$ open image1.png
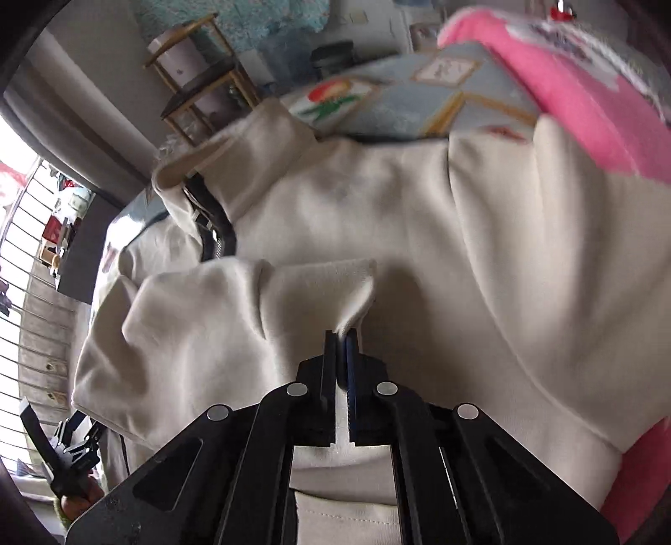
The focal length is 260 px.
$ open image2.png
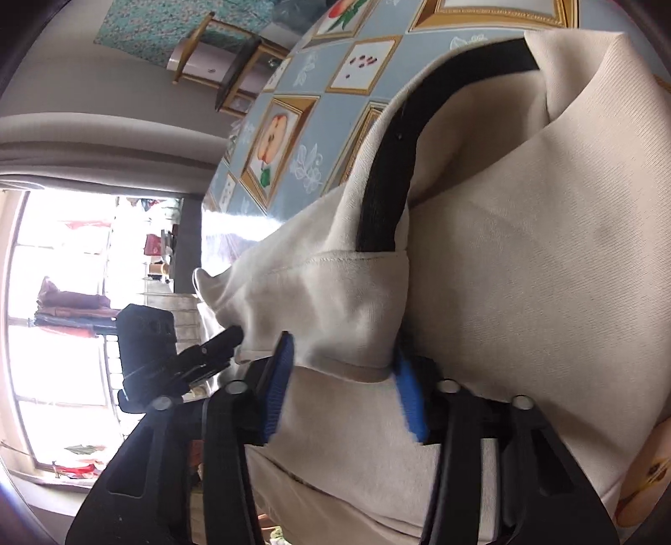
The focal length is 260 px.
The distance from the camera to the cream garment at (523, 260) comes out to 6.7 cm.
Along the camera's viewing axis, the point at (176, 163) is 128.4 cm out.
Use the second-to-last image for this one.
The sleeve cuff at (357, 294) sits 13.6 cm from the camera.
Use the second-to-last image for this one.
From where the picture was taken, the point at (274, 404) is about 6.7 cm away.
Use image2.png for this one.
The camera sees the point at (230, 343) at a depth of 20.1 cm.
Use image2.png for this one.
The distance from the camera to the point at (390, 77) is 13.7 cm.
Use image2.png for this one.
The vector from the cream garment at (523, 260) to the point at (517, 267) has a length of 0.3 cm.
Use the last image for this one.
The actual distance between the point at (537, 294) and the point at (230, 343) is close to 21.5 cm.
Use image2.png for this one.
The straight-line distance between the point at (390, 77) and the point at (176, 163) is 169.3 cm.
